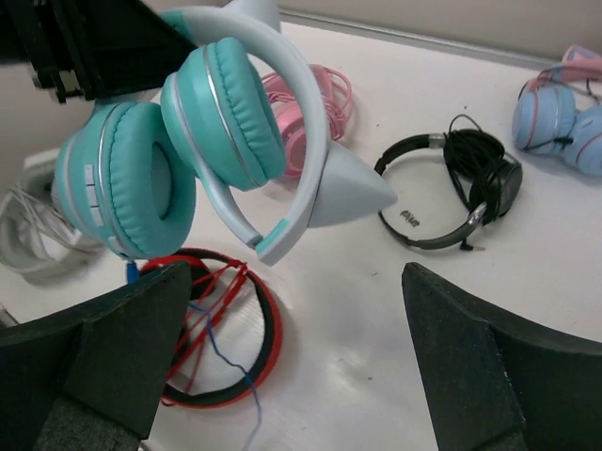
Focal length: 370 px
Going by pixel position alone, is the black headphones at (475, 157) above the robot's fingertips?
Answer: yes
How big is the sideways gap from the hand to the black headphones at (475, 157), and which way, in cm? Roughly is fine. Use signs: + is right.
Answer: 20
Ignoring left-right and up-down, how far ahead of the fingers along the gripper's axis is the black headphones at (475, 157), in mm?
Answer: 252
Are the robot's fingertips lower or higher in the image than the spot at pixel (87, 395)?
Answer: higher
